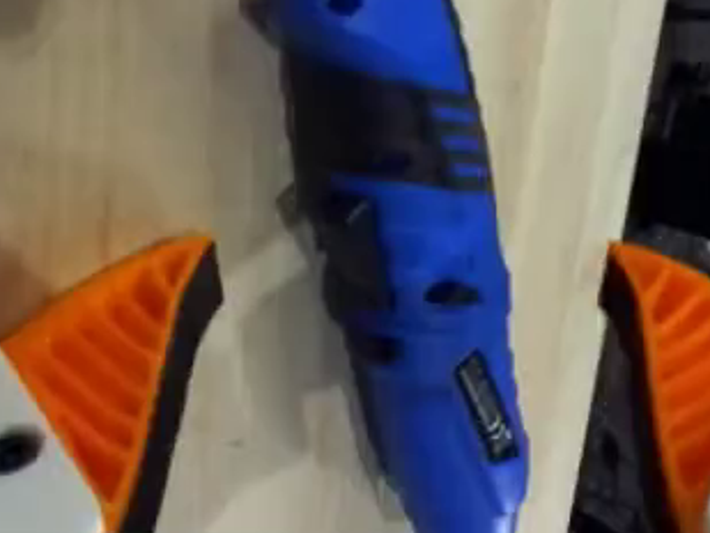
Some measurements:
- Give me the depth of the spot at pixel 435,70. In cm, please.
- Roughly 17.9 cm.
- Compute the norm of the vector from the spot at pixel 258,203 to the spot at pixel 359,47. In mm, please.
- Roughly 61 mm in a straight line.
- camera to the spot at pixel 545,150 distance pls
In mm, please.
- Roughly 320 mm.
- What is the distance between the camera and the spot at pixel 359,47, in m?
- Approximately 0.172 m.
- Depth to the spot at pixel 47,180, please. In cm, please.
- About 17.3 cm from the camera.
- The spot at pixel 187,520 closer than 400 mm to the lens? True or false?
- true
